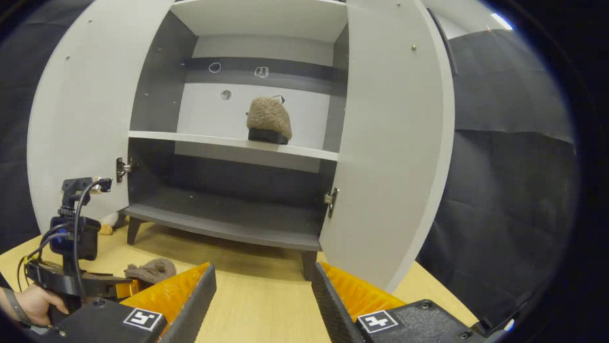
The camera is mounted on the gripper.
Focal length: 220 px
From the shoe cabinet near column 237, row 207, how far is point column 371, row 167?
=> ~14.9 inches
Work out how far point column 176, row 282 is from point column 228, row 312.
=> ~10.7 inches
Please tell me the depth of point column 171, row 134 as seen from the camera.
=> ~13.4 inches
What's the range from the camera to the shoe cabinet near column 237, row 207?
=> ~20.0 inches
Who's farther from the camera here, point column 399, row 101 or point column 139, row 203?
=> point column 139, row 203
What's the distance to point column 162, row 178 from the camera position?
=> ~20.7 inches
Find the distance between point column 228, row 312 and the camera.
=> ~10.5 inches
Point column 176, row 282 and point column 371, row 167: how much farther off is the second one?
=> ~6.2 inches
